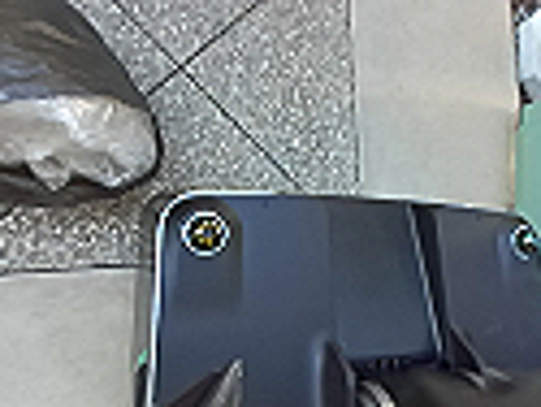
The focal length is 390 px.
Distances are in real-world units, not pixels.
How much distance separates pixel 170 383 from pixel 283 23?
76.8 cm

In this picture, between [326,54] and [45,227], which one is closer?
[45,227]

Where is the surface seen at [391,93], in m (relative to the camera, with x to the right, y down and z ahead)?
(0.302, -0.274, 0.959)

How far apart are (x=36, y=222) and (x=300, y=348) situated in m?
0.490

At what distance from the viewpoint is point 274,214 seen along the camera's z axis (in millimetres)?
534

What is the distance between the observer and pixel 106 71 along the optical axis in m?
0.572

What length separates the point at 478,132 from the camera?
3.371 feet

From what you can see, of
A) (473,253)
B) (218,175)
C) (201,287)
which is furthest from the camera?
(218,175)

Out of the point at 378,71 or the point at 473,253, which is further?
the point at 378,71

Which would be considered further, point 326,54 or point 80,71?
point 326,54

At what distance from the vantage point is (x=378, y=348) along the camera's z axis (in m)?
0.563

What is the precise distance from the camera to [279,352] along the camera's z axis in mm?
492

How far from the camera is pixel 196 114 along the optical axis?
81.7 cm

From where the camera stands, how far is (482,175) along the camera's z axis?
1016mm

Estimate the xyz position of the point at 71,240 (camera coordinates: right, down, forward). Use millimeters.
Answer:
(-337, 63, 691)

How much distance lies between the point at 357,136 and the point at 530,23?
758 mm

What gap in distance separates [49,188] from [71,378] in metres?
0.339

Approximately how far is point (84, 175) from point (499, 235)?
66.9cm

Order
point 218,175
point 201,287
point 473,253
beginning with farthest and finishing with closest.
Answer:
1. point 218,175
2. point 473,253
3. point 201,287

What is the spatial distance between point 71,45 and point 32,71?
78 mm

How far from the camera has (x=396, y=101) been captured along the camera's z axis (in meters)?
0.960

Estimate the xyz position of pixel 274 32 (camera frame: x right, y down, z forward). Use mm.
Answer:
(11, -385, 884)

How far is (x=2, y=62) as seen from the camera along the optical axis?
49.1 cm
